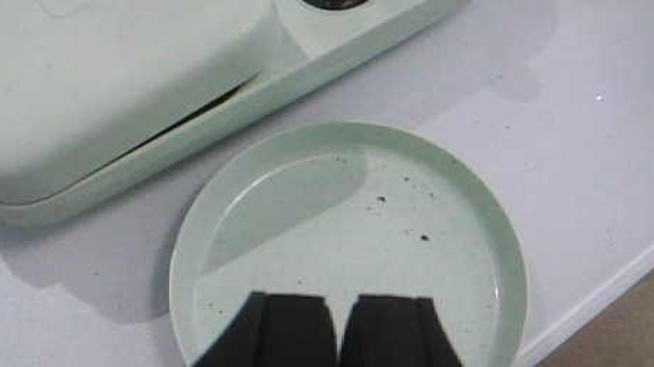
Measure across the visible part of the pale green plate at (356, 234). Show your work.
Actual size ≈ 18.4 cm
Edge pixels: (179, 233), (525, 272)
Size in the image = √((525 − 179)² + (272 − 233)²) = 348 px
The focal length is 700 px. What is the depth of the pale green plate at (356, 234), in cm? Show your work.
Depth = focal length × actual size / size in the image = 700 × 18.4 / 348 = 37.0 cm
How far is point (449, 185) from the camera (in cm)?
40.3
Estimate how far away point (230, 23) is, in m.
0.332
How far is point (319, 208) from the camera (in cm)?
39.6
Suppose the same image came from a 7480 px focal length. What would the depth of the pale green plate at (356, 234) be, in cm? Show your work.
Depth = focal length × actual size / size in the image = 7480 × 18.4 / 348 = 395.5 cm
